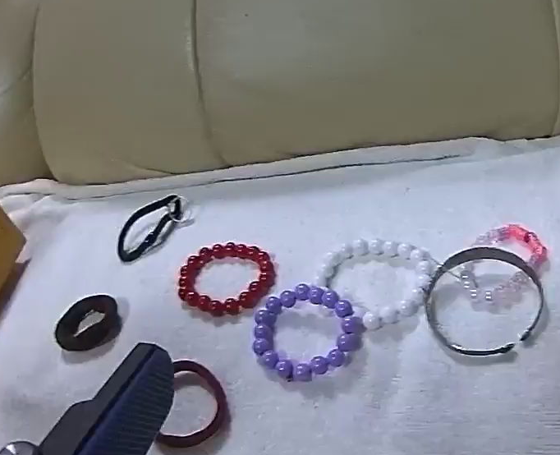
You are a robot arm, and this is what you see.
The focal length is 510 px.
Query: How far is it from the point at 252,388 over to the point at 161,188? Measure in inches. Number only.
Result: 9
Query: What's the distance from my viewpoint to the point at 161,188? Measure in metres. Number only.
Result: 0.43
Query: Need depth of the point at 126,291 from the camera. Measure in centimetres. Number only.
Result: 33
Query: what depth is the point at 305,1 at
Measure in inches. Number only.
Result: 14
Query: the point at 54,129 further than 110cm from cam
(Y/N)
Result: N
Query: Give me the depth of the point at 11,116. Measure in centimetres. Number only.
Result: 51
